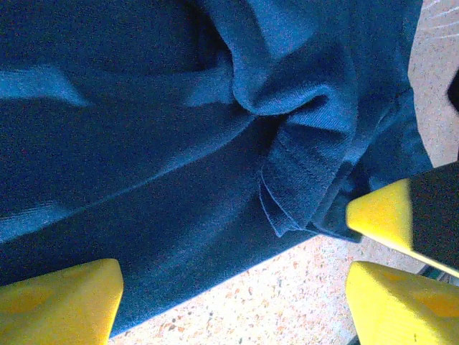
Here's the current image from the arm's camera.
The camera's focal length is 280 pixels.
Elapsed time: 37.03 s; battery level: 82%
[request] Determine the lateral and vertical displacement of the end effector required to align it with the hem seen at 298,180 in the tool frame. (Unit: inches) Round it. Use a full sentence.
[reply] Lining up the fingers on the hem seen at 298,180 means moving them 1 inch to the right and 1 inch up.
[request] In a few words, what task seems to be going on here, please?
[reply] Handling or folding fabric
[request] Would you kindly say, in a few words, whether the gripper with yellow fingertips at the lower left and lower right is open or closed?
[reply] It is open
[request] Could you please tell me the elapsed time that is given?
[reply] 37.03 s
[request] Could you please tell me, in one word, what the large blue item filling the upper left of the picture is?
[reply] Cloth
